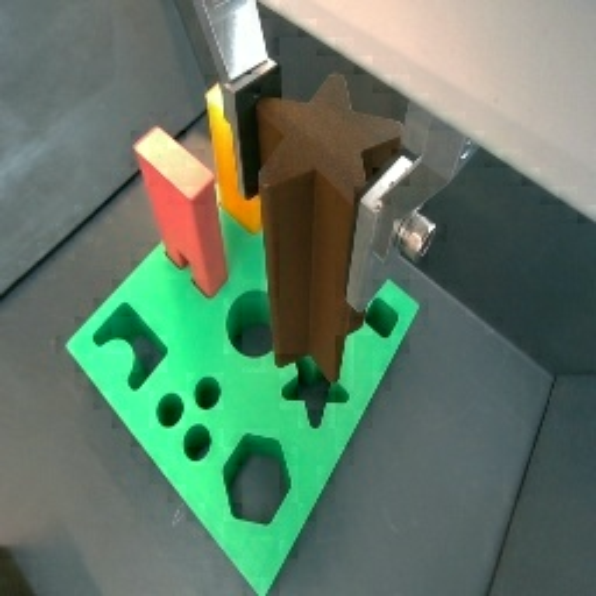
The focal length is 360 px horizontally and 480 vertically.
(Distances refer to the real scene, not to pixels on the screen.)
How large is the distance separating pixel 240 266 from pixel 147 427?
0.137m

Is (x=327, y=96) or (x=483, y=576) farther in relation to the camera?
(x=483, y=576)

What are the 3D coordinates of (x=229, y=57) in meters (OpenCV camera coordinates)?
(-0.024, -0.069, 0.138)

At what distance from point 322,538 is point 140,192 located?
36.2 cm

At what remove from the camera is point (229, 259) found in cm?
35.8

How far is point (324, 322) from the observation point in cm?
16.7

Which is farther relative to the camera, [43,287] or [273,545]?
[43,287]

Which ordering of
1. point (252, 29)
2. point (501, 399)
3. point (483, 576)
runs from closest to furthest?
point (252, 29) < point (483, 576) < point (501, 399)

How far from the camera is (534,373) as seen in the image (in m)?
0.376

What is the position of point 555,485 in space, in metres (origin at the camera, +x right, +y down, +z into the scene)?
(0.228, 0.121, 0.310)

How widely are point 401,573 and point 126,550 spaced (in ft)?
0.752

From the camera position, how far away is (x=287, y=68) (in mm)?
407

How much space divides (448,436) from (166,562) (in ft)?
0.874

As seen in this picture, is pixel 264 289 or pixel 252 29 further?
pixel 264 289

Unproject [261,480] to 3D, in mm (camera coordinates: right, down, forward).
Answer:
(-26, 122, 323)

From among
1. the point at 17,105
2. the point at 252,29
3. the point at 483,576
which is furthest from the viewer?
the point at 17,105

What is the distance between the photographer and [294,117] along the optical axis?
14.5 centimetres

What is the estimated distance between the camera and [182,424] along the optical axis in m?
0.292

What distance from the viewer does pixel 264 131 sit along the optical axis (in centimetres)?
15.2

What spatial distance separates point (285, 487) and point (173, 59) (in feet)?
1.408

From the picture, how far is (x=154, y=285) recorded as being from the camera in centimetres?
34.3

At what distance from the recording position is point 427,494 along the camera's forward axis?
1.068 ft

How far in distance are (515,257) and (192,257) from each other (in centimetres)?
30.5
